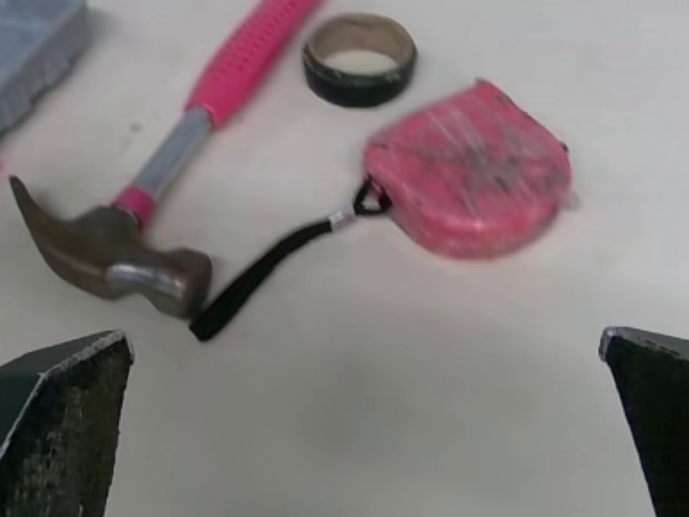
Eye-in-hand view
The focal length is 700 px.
Along the camera's viewing axis, the dark tape roll seen at (377,34) is 276 mm out.
To grasp the dark tape roll seen at (377,34), the gripper must open about 41 mm.
